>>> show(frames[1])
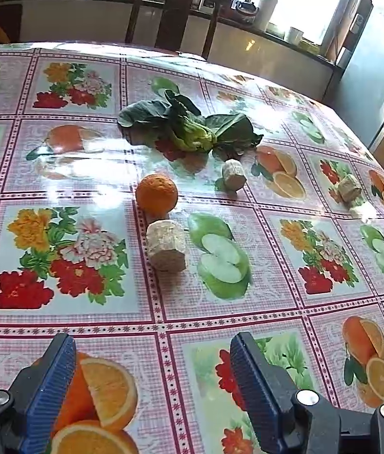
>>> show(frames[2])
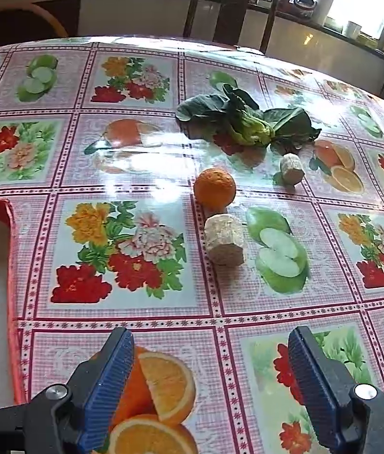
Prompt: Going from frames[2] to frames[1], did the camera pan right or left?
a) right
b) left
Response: a) right

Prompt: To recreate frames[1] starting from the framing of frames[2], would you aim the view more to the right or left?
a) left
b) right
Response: b) right

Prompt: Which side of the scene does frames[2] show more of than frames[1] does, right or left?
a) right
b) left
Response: b) left

